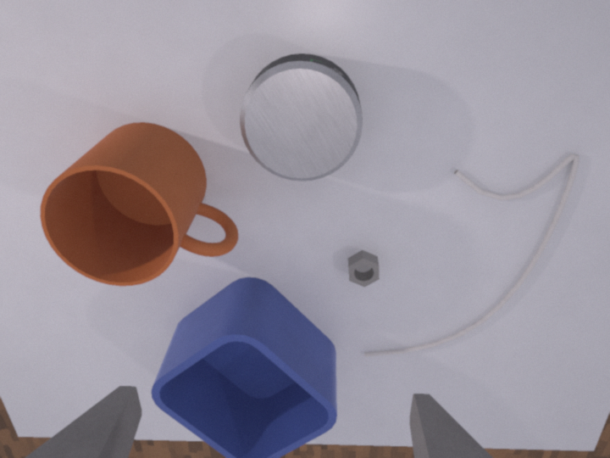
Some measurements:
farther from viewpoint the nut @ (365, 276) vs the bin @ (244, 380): the bin
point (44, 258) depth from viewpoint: 45 cm
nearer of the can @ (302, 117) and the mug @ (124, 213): the can
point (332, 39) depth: 35 cm
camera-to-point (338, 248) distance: 43 cm
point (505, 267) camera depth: 43 cm
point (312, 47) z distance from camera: 35 cm
